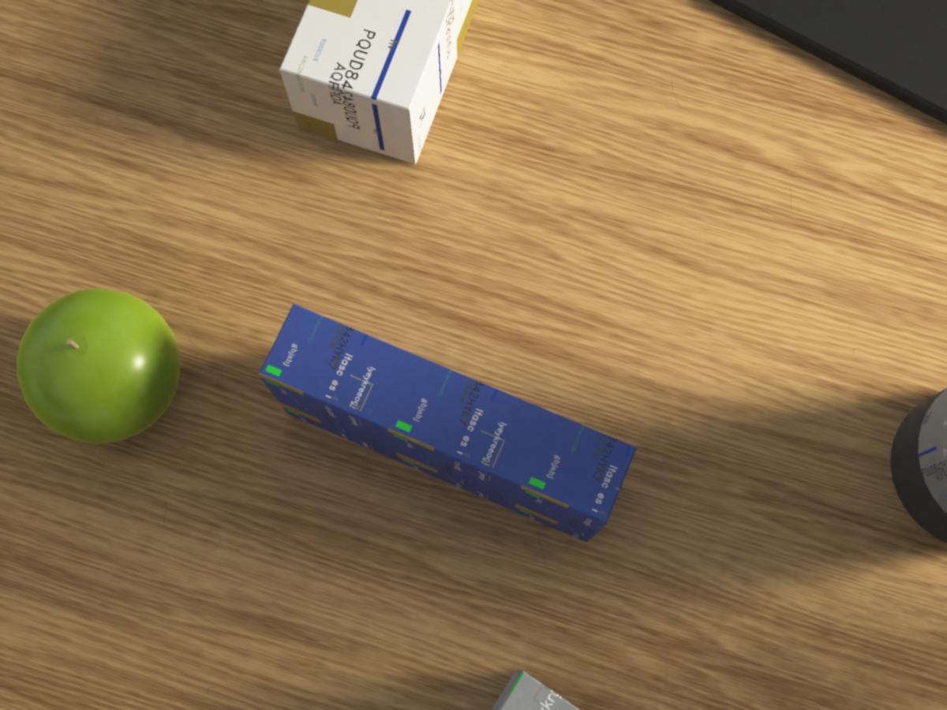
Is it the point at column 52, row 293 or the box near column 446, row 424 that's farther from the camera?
The point at column 52, row 293.
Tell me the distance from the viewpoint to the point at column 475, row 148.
66.6 centimetres.
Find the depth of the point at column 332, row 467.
61.7 centimetres.
